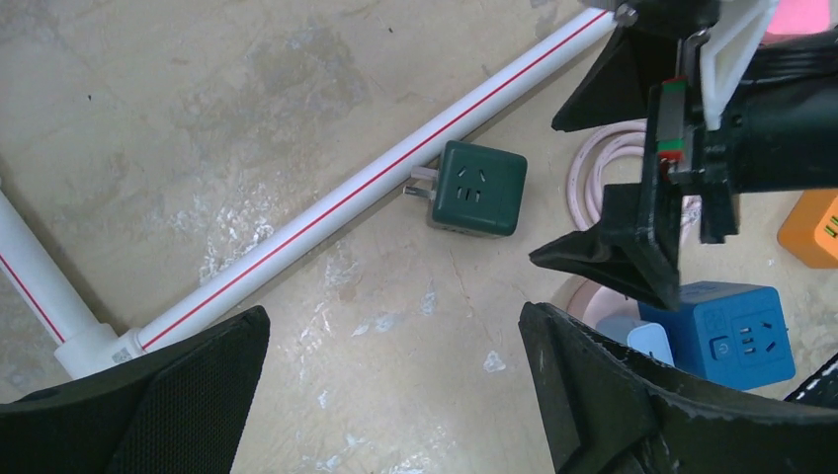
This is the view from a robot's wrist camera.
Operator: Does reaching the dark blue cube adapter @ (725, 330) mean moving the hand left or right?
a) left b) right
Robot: b)
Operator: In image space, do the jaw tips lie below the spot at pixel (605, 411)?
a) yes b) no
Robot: b)
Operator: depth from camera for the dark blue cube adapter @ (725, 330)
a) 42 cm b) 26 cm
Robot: b)
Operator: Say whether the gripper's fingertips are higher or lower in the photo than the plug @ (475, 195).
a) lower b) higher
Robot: a)
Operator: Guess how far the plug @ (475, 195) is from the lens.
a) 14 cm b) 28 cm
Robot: b)
